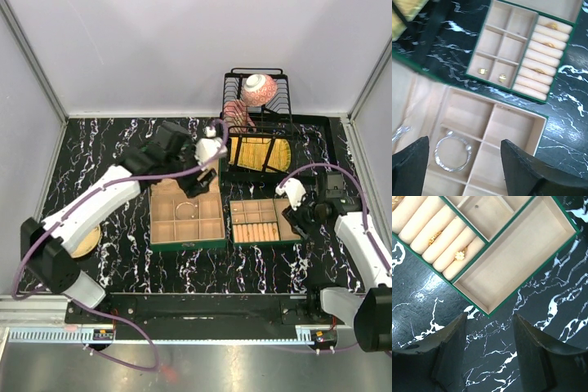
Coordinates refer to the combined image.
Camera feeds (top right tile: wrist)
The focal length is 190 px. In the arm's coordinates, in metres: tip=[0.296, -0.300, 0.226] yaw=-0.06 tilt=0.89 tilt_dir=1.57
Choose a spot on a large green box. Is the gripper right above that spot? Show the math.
Large green box: pixel (505, 130)
Spot straight below the gripper: (473, 130)
Gap right in the picture ~ 0.059 m
Gap up in the picture ~ 0.002 m
Picture right, in the arm's axes = (cos(yaw), sin(yaw)) = (cos(-0.06), sin(-0.06)) = (0.998, -0.060)
Picture up, in the arm's axes = (-sin(yaw), cos(yaw)) = (0.060, 0.998)
Move = gap right * picture right + gap up * picture up = 0.059 * (0.998, -0.060) + 0.002 * (0.060, 0.998) = (0.059, -0.002) m
Target = tip + move = (0.296, -0.300) + (0.059, -0.002) = (0.355, -0.302) m
Length of the move = sqrt(0.059**2 + (-0.002)**2) = 0.059 m
Lined up (within 0.02 m)? 0.059 >= 0.02, so no
